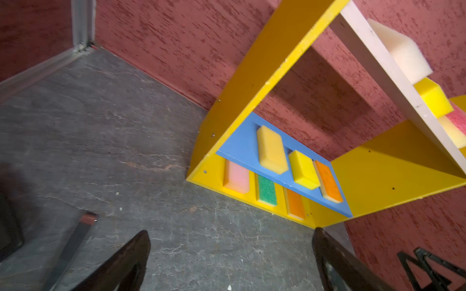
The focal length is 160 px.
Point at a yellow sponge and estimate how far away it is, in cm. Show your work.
Location: (272, 158)
Edges: (264, 125), (275, 172)
Apparent size = sqrt((275 - 264)**2 + (172 - 125)**2) = 48 px
Real size ~ 11.9 cm
Distance from the camera = focal length * real size / apparent size = 160 * 11.9 / 48 = 39.7 cm
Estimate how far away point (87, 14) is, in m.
0.45
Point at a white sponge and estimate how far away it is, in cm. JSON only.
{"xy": [402, 46], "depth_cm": 21.2}
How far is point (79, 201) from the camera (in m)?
0.28
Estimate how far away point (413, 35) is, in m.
0.44
